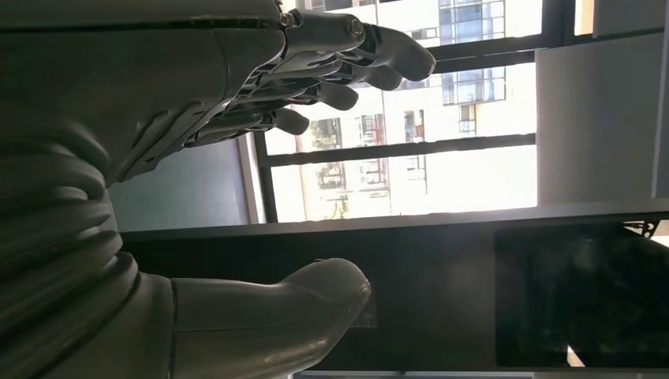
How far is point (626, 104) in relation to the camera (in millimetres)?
1382

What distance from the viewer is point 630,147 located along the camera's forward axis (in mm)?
1400

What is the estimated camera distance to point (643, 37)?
4.403 ft

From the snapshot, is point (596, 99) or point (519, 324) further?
point (596, 99)

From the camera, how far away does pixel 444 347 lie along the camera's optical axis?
11.61 inches

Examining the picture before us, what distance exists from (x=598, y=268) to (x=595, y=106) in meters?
1.508

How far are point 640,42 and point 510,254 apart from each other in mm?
1654

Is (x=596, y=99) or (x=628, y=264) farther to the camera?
(x=596, y=99)

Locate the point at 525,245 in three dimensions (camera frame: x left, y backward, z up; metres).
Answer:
(-0.150, -0.268, -0.042)

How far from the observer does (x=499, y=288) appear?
277mm

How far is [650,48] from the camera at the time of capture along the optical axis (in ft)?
4.394

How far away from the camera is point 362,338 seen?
306mm

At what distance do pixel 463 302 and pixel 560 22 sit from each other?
1647 mm

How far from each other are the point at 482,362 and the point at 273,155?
175.4cm

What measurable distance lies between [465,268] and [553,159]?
1.485 metres

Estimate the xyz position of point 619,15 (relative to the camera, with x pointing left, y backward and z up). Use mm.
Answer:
(-1132, -1345, 704)

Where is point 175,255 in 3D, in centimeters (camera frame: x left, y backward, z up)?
(15.3, -32.2, -6.1)

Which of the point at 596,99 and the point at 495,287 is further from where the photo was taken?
the point at 596,99

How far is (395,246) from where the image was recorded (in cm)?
28.5

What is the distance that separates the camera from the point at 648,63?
134.6 cm

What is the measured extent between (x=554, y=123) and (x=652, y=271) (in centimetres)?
143.9
